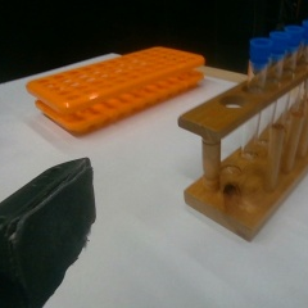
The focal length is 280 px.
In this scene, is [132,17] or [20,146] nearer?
[20,146]

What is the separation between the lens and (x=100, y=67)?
1.470ft

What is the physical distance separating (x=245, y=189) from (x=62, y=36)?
122.9cm

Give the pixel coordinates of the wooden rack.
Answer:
[270,136]

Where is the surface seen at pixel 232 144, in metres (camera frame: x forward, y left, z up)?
(0.312, -0.091, 0.011)

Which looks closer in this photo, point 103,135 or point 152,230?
point 152,230

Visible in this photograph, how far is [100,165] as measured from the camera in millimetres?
313

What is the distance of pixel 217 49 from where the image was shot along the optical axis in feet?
5.237

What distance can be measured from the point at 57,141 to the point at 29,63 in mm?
940

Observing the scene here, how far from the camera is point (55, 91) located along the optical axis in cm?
37.5

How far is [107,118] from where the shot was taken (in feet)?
1.240

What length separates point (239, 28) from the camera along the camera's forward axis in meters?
1.480

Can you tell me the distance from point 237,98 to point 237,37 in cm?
148.7

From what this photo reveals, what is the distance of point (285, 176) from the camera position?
230mm

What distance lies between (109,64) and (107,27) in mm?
1065

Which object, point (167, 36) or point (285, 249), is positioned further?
point (167, 36)

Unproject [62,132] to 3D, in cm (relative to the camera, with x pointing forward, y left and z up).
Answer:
(38.7, 11.6, 2.8)

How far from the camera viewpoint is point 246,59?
1538mm
